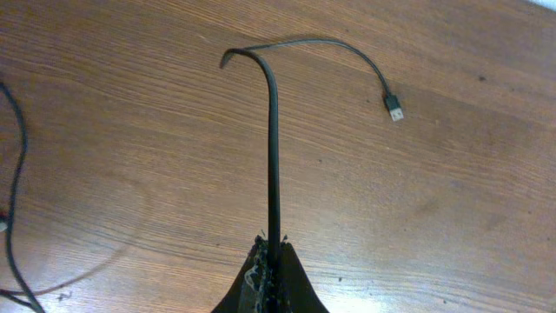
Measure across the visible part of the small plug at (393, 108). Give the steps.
Real size ≈ 3.2 cm
Endpoints: (388, 95), (398, 119)
Size in the image = √((398 − 388)² + (119 − 95)²) = 26 px
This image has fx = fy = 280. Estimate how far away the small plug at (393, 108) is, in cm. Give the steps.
Distance = focal length × real size / size in the image = 280 × 3.2 / 26 = 34.5 cm
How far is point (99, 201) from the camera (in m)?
0.31
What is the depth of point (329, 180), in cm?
34.6
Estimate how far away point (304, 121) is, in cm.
33.6
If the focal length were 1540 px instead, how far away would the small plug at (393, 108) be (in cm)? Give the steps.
Distance = focal length × real size / size in the image = 1540 × 3.2 / 26 = 189.5 cm
